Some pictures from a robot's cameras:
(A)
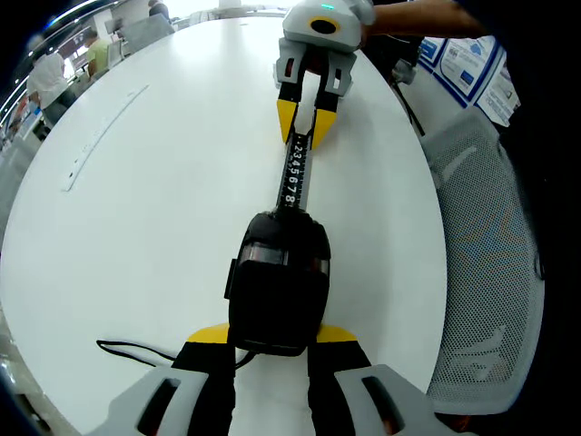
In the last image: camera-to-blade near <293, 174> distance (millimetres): 196
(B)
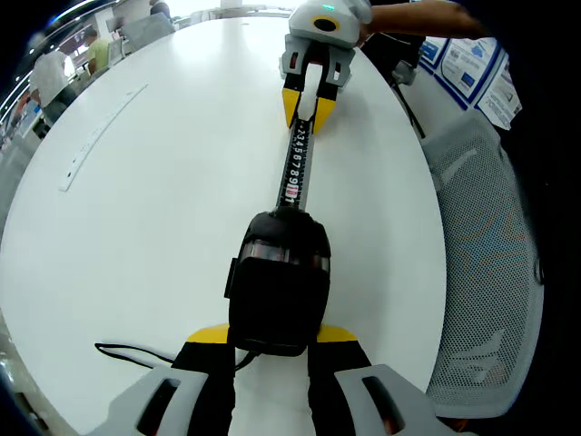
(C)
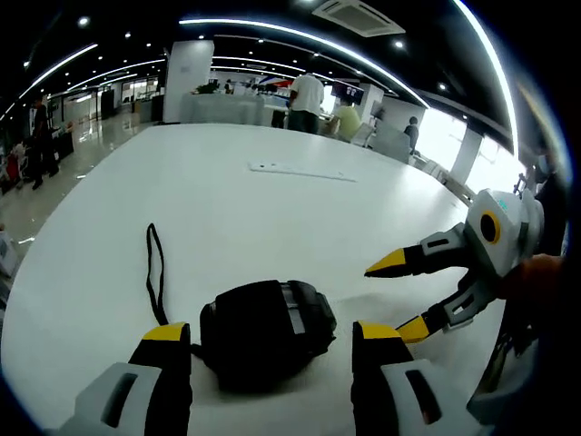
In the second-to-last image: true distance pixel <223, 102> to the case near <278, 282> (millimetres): 288
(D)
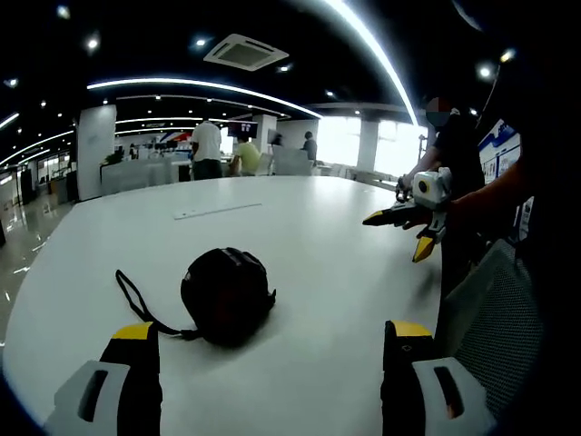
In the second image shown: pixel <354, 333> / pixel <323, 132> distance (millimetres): 237
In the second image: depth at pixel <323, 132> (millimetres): 227
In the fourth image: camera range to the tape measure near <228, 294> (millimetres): 154
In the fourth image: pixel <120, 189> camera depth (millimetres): 781
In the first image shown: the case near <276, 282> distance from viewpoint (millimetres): 77
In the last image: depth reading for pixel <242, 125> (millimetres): 5600
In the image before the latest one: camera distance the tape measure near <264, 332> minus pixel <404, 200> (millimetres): -427
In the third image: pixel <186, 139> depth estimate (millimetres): 543
